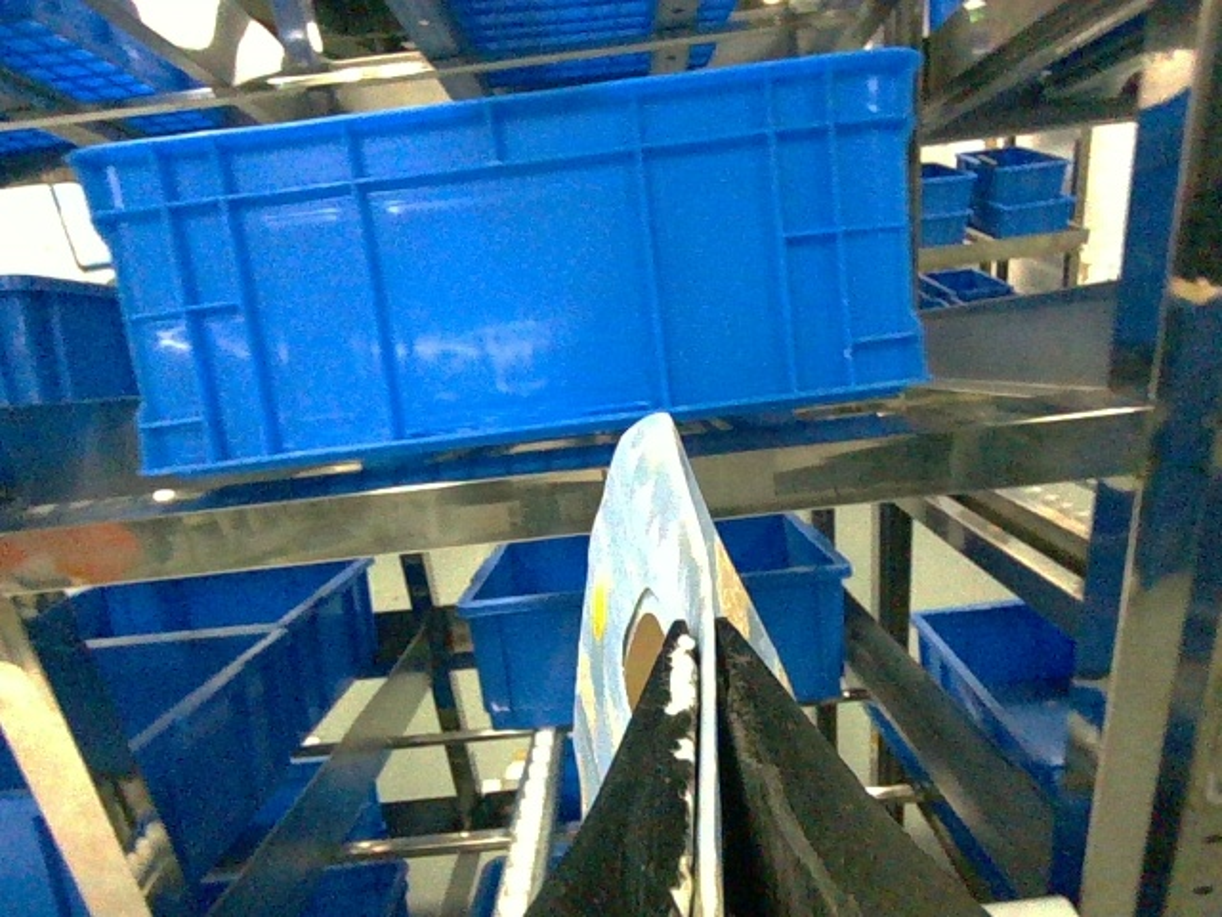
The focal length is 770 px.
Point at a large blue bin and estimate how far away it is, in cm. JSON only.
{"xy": [518, 249], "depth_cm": 36.9}
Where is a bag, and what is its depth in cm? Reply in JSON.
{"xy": [638, 554], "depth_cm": 14.3}
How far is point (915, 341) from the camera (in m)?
0.393
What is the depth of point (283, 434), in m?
0.381
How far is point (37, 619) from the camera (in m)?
0.435
